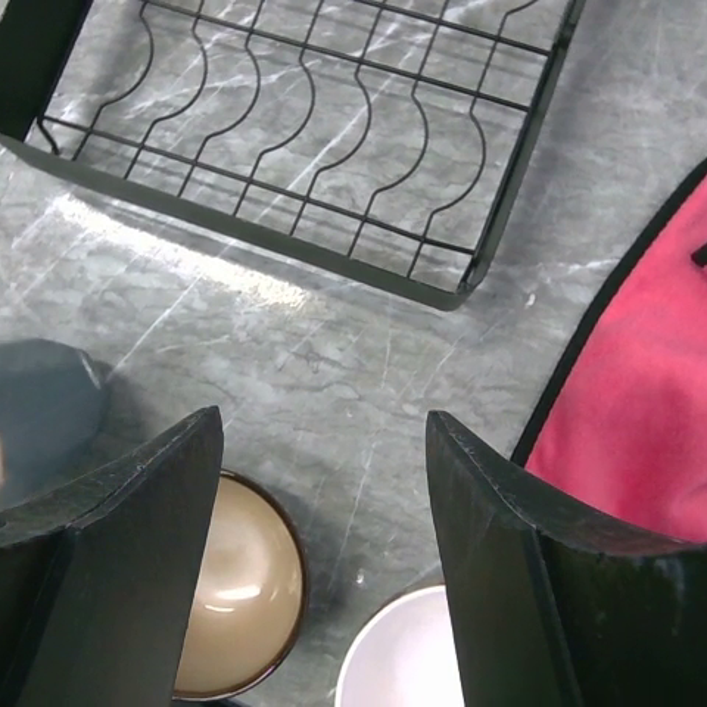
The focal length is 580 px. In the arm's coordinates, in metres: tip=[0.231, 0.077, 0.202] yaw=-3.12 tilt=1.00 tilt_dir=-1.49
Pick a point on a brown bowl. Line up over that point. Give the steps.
Brown bowl: pixel (249, 603)
Spot straight below the gripper: (366, 420)
Gap right in the image ≈ -0.065 m
Gap up in the image ≈ -0.102 m
Image right, in the arm's axes = (cos(yaw), sin(yaw)) = (cos(-3.12), sin(-3.12)) = (-1.000, -0.022)
Image up, in the arm's axes = (-sin(yaw), cos(yaw)) = (0.022, -1.000)
Move = gap right · image right + gap up · image up = -0.065 · (-1.000, -0.022) + (-0.102) · (0.022, -1.000) = (0.063, 0.103) m
New position = tip + move = (0.231, 0.077) + (0.063, 0.103) = (0.294, 0.180) m
Length of the move = √(0.063² + 0.103²) = 0.121 m
Already lined up (within 0.02 m)? 0.121 ≥ 0.02, so no
